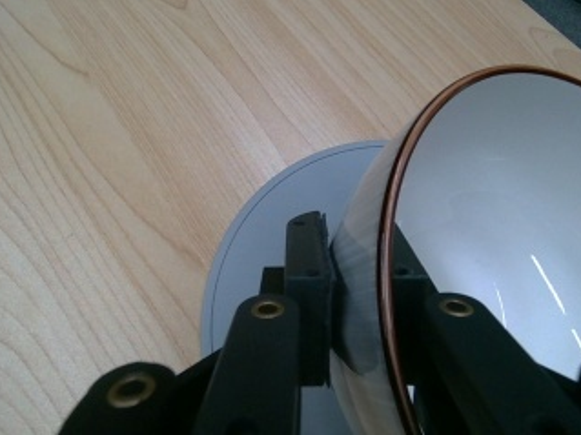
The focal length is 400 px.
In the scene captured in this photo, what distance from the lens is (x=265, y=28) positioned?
0.700ft

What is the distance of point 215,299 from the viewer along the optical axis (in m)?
0.148

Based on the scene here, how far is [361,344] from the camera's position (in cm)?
7.5

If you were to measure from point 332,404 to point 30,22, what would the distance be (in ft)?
0.750

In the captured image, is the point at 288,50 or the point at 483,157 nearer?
the point at 483,157

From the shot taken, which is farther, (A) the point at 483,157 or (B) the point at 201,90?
(B) the point at 201,90

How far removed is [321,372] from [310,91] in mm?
151

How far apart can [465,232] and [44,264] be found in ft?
0.538

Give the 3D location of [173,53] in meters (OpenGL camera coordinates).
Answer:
(-0.059, 0.083, -0.202)

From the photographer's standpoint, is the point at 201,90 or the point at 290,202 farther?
the point at 201,90

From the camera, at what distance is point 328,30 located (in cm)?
21.6

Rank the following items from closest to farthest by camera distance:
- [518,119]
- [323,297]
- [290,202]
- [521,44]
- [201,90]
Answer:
[323,297] → [518,119] → [290,202] → [201,90] → [521,44]

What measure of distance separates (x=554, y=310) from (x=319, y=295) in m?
0.119

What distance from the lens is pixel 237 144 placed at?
0.182 m

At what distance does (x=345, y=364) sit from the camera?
0.082 metres

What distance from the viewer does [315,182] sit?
17.1 centimetres

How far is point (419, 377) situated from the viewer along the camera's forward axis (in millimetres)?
70

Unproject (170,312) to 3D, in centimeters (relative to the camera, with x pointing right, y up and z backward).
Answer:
(-4.5, -3.5, -15.0)

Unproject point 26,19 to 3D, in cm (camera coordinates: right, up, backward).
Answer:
(-13.4, 10.1, -20.5)

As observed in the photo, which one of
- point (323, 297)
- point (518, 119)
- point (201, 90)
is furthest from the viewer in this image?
point (201, 90)

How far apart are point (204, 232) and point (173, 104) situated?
6.7cm

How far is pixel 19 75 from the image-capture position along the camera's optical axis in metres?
0.190

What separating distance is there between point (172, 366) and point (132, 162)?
8.8cm
